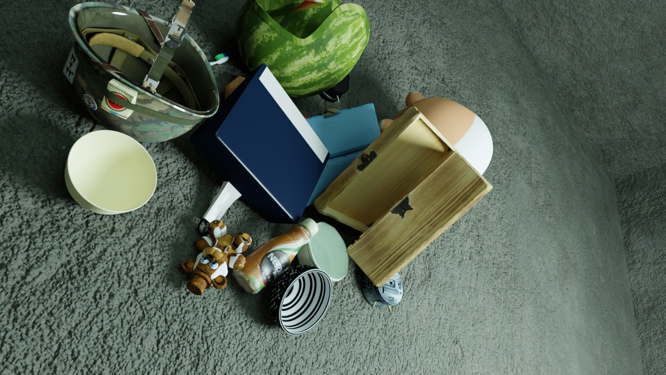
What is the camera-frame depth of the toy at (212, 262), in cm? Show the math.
Edges: (240, 232), (199, 295)
Actual size across the view ≈ 11.9 cm
Size in pixels = √((240 − 199)² + (295 − 232)²) = 75 px
Focal length ≈ 480 px
Depth = focal length × actual size ÷ size in pixels = 480 × 11.9 ÷ 75 = 76.2 cm
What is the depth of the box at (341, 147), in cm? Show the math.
Edges: (312, 116), (312, 204)
Actual size across the view ≈ 18.1 cm
Size in pixels = 204 − 116 = 88 px
Depth = focal length × actual size ÷ size in pixels = 480 × 18.1 ÷ 88 = 98.7 cm
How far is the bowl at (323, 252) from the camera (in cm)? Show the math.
Edges: (299, 250), (346, 275)
Actual size across the view ≈ 10.3 cm
Size in pixels = √((346 − 299)² + (275 − 250)²) = 53 px
Depth = focal length × actual size ÷ size in pixels = 480 × 10.3 ÷ 53 = 93.3 cm
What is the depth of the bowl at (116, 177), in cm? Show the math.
Edges: (64, 173), (157, 173)
Actual size across the view ≈ 12.9 cm
Size in pixels = 157 − 64 = 93 px
Depth = focal length × actual size ÷ size in pixels = 480 × 12.9 ÷ 93 = 66.6 cm
